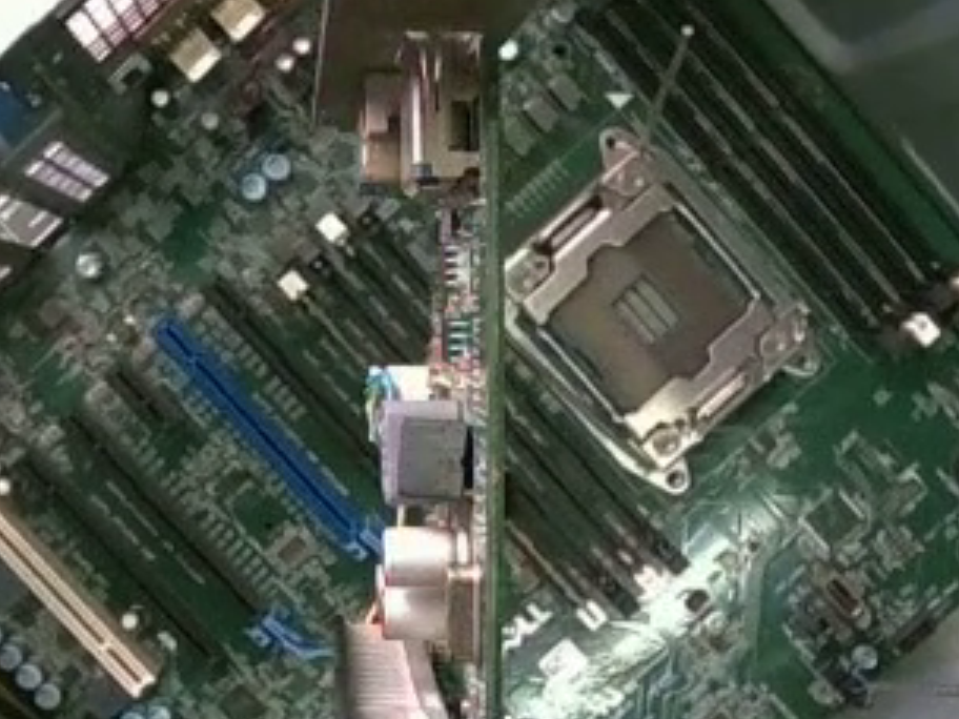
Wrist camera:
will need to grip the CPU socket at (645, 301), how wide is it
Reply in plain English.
Best guess: 8.2 cm.
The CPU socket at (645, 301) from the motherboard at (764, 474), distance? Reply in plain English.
Straight line: 6.9 cm.
